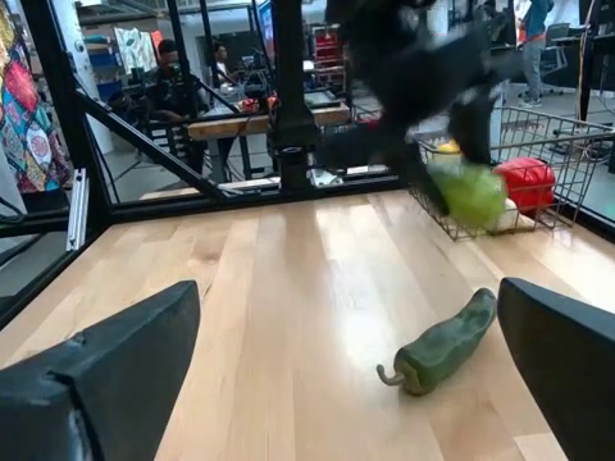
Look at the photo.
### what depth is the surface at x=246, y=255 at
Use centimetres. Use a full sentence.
The distance between the camera and the surface at x=246, y=255 comes out to 58.8 cm.

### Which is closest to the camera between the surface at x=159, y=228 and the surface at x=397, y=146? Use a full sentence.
The surface at x=159, y=228 and the surface at x=397, y=146 differ in depth, and the closer of them is the surface at x=397, y=146.

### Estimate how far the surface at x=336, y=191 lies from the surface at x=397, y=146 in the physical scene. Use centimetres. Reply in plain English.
Straight-line distance, the surface at x=397, y=146 to the surface at x=336, y=191: 46.0 cm.

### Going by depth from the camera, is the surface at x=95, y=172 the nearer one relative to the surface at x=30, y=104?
yes

